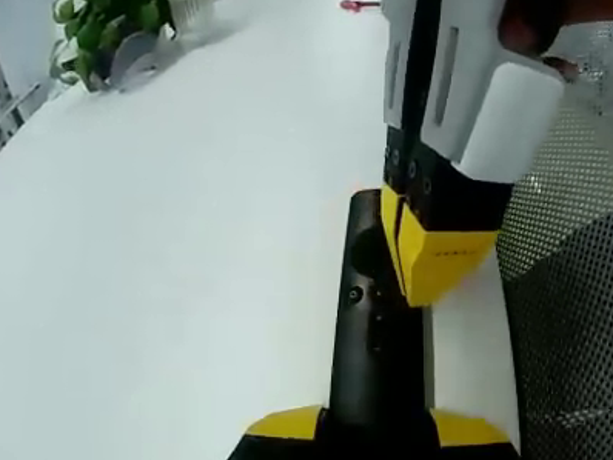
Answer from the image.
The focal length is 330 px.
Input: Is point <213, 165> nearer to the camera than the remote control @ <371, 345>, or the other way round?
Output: remote control @ <371, 345>
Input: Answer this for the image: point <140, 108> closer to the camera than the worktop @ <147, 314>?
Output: no
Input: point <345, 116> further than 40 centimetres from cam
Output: no
